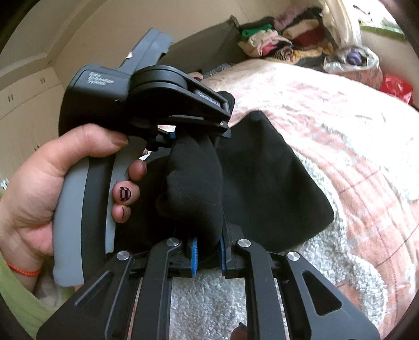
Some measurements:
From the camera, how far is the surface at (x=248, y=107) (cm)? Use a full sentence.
The surface at (x=248, y=107) sits 35.9 centimeters from the camera.
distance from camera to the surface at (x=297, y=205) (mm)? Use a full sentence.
Seen from the camera, the surface at (x=297, y=205) lies at a depth of 109 millimeters.
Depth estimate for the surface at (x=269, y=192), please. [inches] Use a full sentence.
From the lens, the surface at (x=269, y=192) is about 5.2 inches away.
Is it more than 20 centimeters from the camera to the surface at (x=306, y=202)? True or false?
false
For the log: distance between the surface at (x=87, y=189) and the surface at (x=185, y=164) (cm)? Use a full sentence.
The distance from the surface at (x=87, y=189) to the surface at (x=185, y=164) is 6.5 centimeters.
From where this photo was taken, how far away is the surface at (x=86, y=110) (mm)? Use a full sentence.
From the viewpoint of this photo, the surface at (x=86, y=110) is 63 millimeters away.
